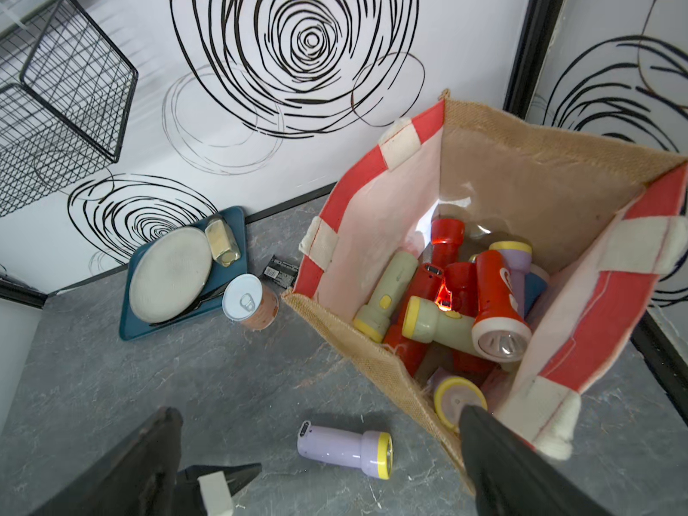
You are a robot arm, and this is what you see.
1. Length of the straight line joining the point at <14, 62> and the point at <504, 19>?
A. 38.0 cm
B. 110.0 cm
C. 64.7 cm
C.
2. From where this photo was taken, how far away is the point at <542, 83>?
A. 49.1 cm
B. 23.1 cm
A.
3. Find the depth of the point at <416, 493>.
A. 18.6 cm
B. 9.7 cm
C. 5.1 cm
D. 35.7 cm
D.
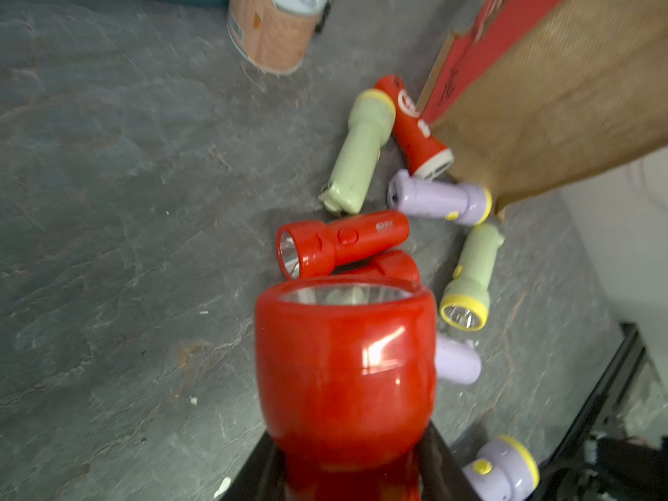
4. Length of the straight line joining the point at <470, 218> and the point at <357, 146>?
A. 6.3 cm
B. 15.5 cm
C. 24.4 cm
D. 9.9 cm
B.
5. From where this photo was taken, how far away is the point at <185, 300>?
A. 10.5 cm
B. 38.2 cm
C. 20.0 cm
C.
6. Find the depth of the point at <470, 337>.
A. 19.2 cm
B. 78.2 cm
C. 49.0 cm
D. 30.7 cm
D.
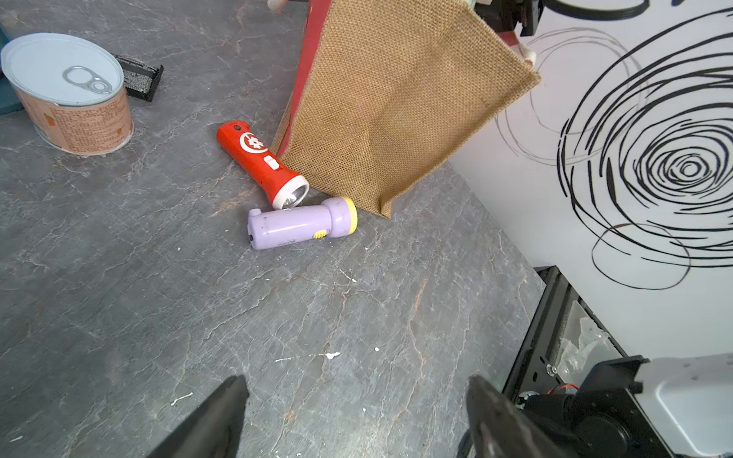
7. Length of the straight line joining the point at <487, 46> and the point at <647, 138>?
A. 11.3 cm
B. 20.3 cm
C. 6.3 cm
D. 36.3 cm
D.
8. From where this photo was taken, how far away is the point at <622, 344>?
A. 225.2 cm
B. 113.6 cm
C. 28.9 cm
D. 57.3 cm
D.
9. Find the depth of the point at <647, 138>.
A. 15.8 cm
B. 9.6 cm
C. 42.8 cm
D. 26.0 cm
C.
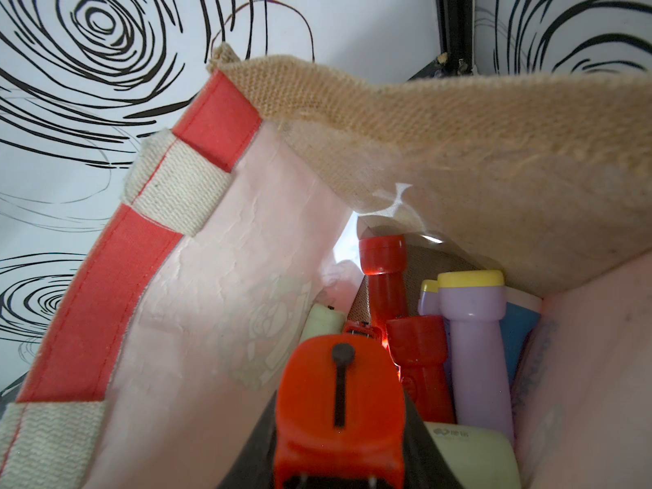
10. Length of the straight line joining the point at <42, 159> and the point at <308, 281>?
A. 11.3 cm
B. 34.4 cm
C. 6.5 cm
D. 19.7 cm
B.
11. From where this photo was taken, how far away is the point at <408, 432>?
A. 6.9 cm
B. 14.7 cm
A.
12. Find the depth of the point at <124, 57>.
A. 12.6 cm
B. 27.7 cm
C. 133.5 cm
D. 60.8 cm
B.
